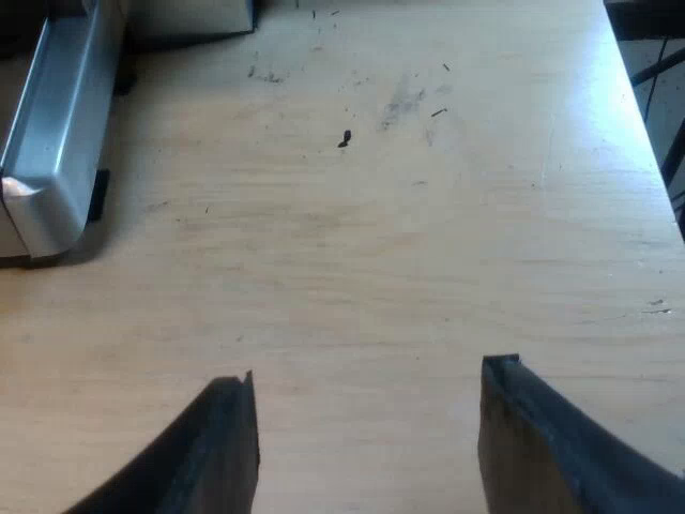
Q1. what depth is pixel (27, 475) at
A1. I'd say 0.283 metres.

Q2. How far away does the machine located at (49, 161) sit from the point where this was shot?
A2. The depth is 0.307 metres.

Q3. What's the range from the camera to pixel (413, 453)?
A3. About 0.271 metres.

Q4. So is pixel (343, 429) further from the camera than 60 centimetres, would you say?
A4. no

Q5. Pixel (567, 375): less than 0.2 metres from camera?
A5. no

